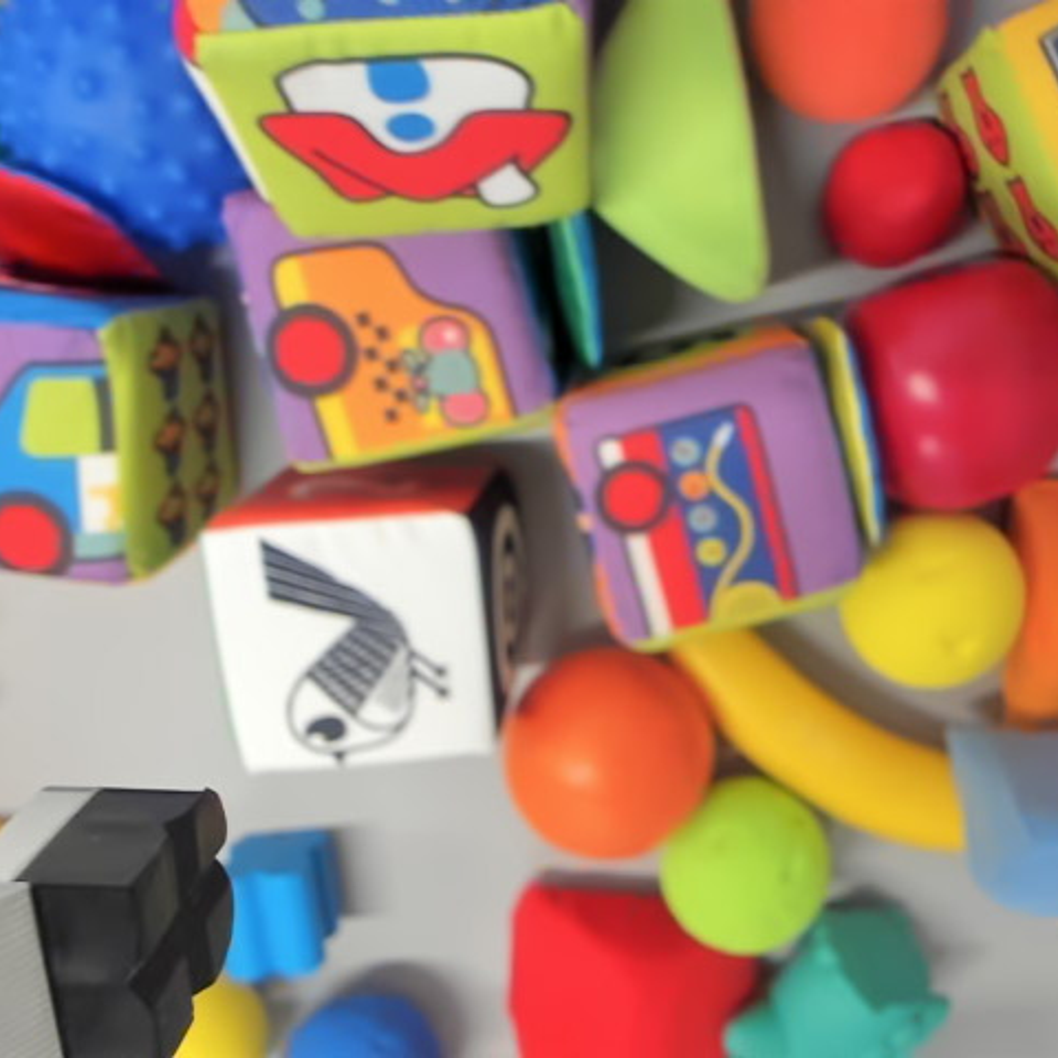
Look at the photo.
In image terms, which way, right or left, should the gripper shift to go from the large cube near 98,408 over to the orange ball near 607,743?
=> right
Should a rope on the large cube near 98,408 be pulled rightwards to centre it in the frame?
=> yes
